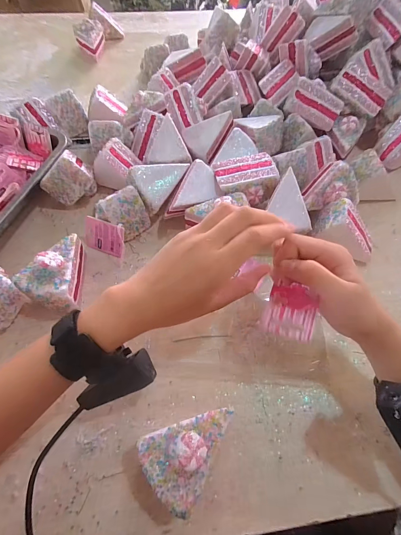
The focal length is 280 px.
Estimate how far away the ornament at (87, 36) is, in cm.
66.6
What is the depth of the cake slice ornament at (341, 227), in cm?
37.7
